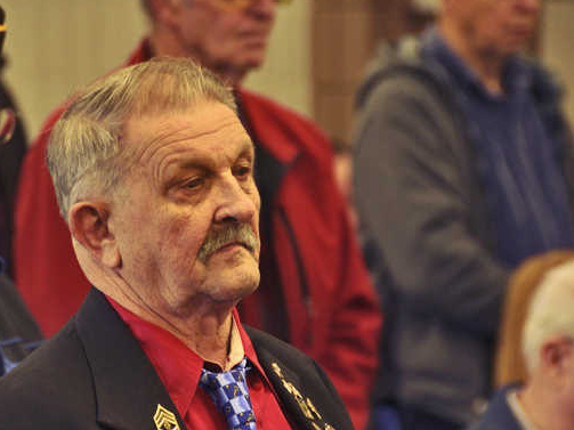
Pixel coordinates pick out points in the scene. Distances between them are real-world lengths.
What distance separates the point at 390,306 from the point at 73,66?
4.42 m

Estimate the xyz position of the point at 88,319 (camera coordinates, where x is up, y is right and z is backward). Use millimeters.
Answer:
(-139, -263, -3997)

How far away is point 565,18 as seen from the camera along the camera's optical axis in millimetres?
15049

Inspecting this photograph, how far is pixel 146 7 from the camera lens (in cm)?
681

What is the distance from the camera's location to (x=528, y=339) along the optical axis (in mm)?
6447

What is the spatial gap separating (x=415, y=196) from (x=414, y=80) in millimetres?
467

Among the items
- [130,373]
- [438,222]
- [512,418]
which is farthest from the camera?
[438,222]

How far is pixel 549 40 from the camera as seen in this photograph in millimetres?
15076

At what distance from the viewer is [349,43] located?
1304 centimetres

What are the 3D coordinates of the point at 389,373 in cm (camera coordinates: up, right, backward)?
(-43, 28, -813)

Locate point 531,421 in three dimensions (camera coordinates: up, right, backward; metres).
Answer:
(-0.42, 0.50, -6.16)

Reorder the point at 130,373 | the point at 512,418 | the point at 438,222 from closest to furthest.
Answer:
1. the point at 130,373
2. the point at 512,418
3. the point at 438,222

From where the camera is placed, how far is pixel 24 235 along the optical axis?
251 inches

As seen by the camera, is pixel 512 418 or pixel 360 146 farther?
pixel 360 146

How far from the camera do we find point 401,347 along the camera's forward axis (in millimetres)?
8035

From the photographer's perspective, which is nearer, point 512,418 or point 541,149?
point 512,418

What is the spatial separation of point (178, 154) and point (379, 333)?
12.4ft

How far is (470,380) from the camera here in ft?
25.5

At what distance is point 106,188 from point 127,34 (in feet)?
27.3

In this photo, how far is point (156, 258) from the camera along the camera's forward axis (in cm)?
395

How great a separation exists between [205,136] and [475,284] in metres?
3.71

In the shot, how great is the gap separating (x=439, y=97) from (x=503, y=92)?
42cm
